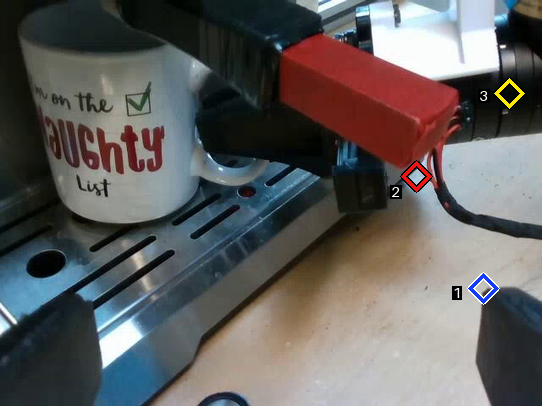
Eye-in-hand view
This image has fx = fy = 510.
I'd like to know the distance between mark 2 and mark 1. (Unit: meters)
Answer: About 0.114 meters
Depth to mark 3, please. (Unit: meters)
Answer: About 0.232 meters
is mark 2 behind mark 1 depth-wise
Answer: Yes
